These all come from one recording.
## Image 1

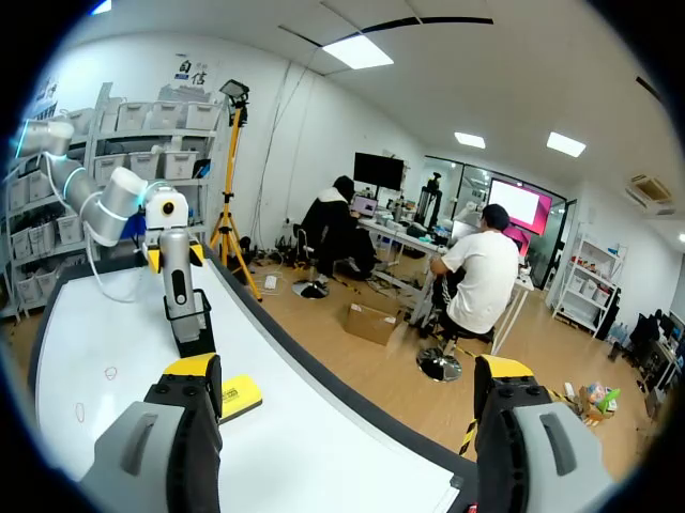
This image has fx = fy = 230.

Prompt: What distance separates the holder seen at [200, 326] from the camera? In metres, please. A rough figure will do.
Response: 0.3 metres.

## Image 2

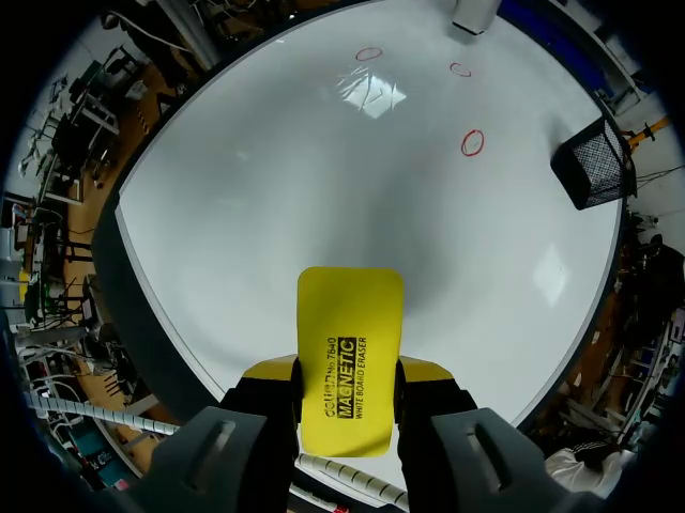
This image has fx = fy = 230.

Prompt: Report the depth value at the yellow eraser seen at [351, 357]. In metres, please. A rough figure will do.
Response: 0.1 metres.

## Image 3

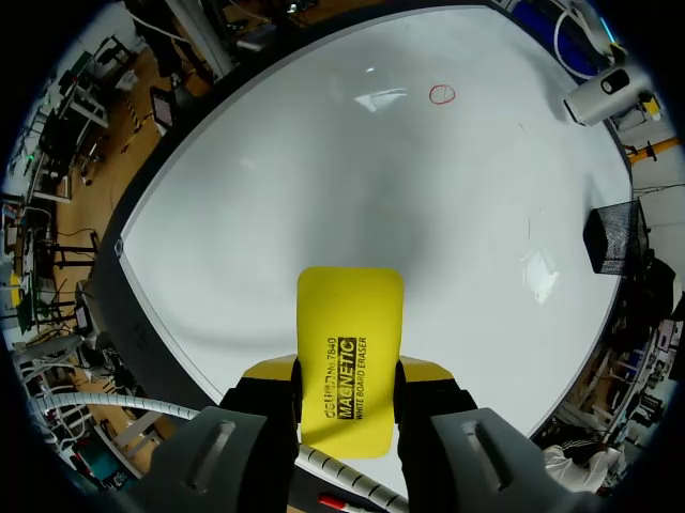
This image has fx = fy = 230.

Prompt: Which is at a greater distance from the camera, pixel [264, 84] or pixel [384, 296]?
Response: Pixel [264, 84].

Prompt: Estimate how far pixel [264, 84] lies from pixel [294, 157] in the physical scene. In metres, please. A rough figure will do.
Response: 0.1 metres.

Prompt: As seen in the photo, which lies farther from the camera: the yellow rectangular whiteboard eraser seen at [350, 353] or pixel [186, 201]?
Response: Pixel [186, 201].

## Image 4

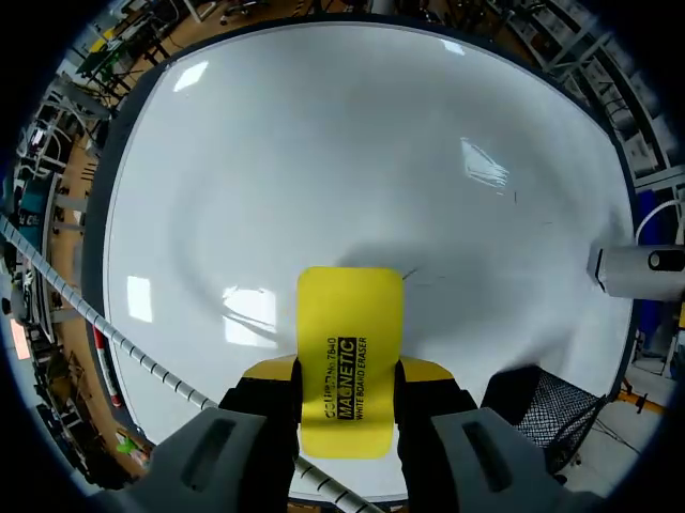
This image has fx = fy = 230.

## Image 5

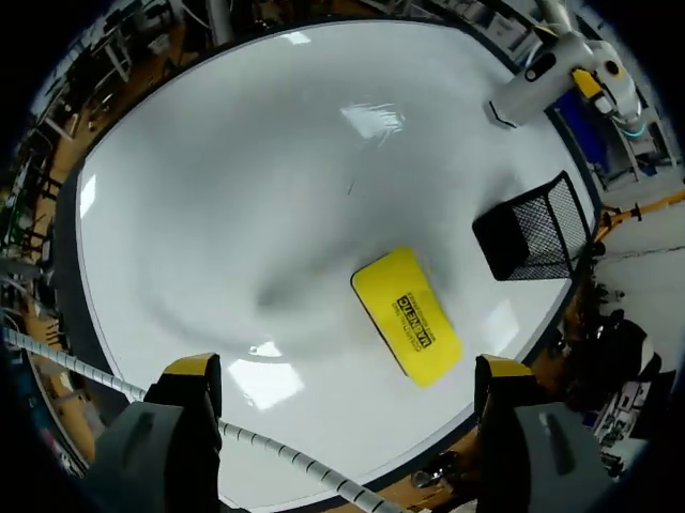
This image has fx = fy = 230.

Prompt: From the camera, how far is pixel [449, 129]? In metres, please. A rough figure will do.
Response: 0.2 metres.

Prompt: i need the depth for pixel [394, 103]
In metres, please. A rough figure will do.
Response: 0.2 metres.

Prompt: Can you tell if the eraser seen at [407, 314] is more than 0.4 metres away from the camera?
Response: No.

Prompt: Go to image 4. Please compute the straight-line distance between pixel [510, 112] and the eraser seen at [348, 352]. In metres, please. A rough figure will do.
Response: 0.3 metres.

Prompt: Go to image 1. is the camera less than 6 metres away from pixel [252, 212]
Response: Yes.

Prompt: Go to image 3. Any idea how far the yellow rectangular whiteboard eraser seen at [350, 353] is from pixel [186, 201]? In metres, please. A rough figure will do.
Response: 0.2 metres.

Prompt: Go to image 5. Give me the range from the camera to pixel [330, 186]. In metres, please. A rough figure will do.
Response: 0.2 metres.

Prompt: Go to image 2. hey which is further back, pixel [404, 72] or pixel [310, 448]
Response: Pixel [404, 72].

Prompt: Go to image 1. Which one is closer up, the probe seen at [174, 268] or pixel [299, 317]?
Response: The probe seen at [174, 268].

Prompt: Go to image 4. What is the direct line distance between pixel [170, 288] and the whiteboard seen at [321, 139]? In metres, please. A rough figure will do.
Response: 0.2 metres.

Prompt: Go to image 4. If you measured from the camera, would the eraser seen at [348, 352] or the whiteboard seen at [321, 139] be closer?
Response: The eraser.

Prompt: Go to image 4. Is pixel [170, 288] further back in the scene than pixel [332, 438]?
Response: Yes.

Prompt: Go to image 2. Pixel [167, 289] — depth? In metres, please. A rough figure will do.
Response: 0.2 metres.

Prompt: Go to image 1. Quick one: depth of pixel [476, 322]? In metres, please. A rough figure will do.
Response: 1.1 metres.

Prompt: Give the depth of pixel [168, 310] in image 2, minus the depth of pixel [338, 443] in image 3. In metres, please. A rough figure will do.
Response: 0.1 metres.

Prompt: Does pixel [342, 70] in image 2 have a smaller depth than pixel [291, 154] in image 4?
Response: No.

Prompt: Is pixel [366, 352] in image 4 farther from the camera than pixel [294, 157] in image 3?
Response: No.

